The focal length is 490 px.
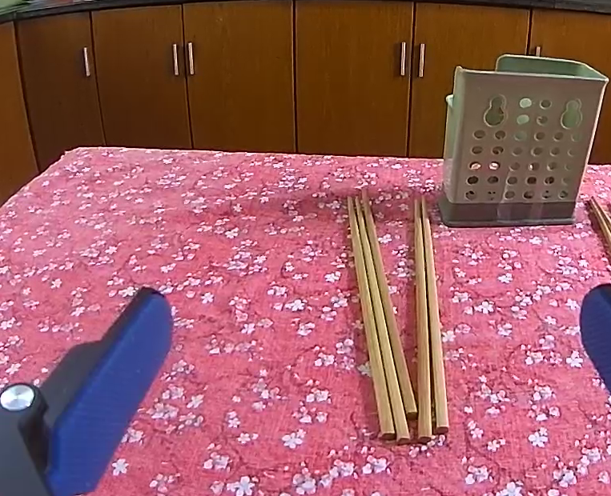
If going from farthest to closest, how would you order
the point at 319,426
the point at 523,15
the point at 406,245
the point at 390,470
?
the point at 523,15
the point at 406,245
the point at 319,426
the point at 390,470

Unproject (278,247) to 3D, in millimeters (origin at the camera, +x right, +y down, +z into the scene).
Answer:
(-23, 0, 416)

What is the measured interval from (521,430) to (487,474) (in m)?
0.04

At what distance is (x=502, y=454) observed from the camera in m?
0.23

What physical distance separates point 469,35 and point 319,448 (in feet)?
4.85

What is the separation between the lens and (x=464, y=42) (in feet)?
4.63

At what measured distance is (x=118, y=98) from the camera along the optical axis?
169.6 cm

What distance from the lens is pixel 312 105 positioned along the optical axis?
1610 mm

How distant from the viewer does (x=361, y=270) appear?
14.83 inches

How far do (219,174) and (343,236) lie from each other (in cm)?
18.5

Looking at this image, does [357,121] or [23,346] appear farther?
[357,121]

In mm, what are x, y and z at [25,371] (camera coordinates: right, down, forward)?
(-189, 90, 286)

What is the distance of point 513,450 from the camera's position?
0.23 metres

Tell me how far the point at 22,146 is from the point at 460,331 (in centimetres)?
202.7

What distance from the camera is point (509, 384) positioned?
0.901 feet

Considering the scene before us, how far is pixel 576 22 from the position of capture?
51.34 inches

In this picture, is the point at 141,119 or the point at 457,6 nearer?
the point at 457,6
